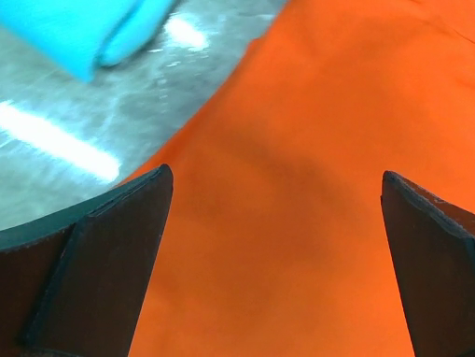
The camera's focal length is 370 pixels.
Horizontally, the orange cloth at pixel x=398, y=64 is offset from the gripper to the right.
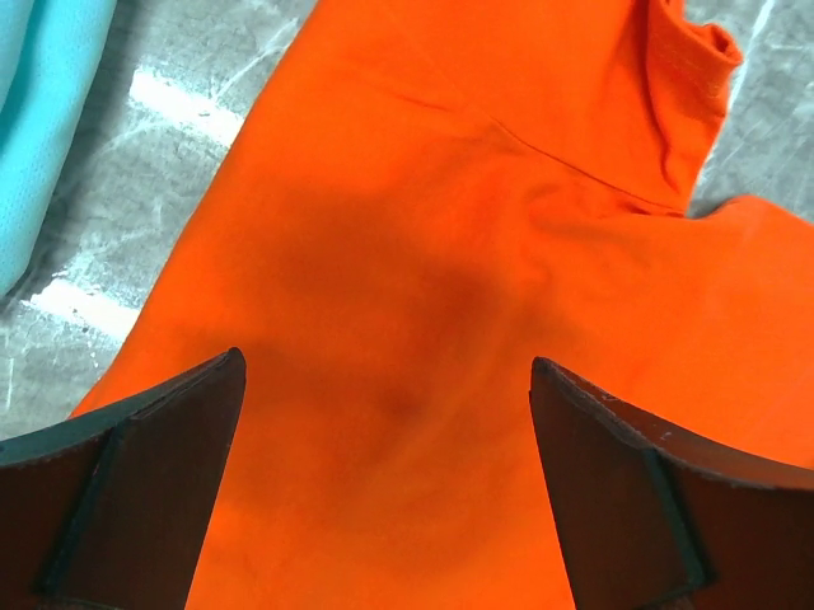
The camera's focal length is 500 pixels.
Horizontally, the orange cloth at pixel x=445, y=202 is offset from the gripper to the right.
